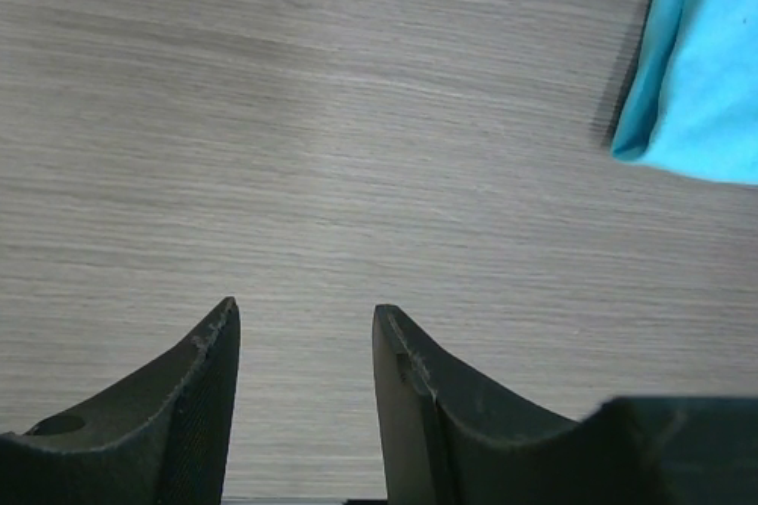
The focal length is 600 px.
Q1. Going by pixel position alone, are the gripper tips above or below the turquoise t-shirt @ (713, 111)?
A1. In the image, the gripper tips are below the turquoise t-shirt @ (713, 111).

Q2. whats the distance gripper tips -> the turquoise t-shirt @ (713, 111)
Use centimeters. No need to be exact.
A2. About 21 cm straight-line.

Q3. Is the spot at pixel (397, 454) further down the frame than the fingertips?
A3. Yes.

